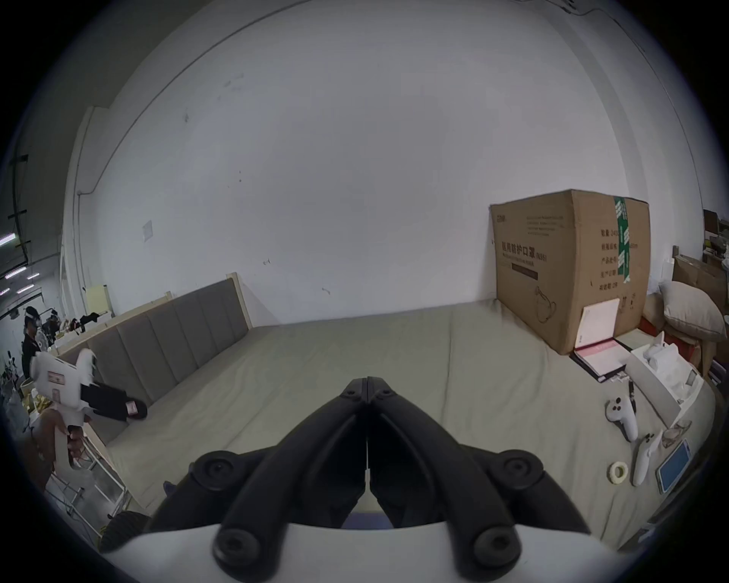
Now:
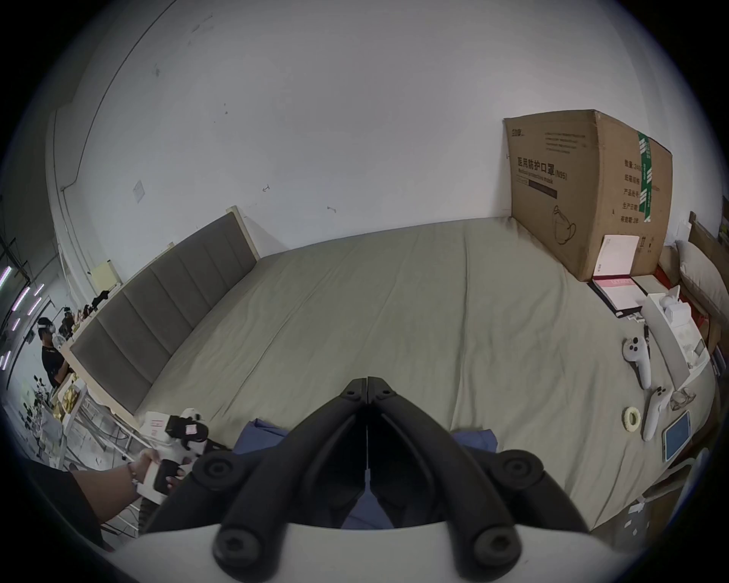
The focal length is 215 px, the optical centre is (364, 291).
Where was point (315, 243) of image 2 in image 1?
[307, 320]
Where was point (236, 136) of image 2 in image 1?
[245, 205]
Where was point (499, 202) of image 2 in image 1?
[485, 285]
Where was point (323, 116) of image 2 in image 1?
[326, 200]
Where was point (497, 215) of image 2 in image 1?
[483, 298]
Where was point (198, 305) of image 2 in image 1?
[187, 361]
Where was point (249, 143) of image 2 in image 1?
[256, 215]
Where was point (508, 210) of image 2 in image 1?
[493, 293]
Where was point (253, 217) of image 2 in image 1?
[251, 286]
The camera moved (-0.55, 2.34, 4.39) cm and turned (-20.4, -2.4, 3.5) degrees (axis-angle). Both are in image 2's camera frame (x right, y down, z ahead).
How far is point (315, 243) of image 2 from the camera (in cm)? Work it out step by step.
Match in image 1: (307, 320)
Lens distortion: small
Corrected for the turn = (307, 320) rotated by (20.4, 2.4, -3.5) degrees = (315, 246)
Shift in y = 246 - 243 = 3 px, too small to triangulate
Estimated depth ≈ 120.3 cm
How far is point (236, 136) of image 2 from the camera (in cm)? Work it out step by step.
Match in image 1: (245, 205)
Lens distortion: too large to triangulate
Estimated depth ≈ 84.7 cm
